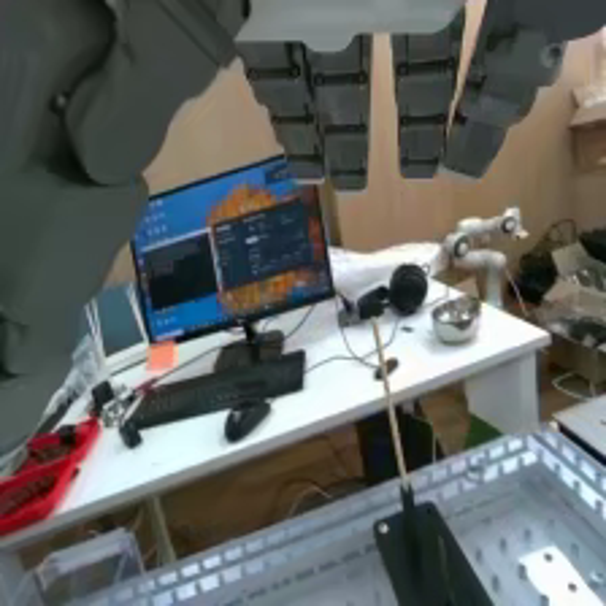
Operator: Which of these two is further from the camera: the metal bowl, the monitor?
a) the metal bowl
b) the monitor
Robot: b
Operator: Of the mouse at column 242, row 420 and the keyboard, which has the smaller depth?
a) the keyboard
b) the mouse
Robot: b
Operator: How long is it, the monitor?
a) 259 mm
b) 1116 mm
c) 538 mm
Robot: c
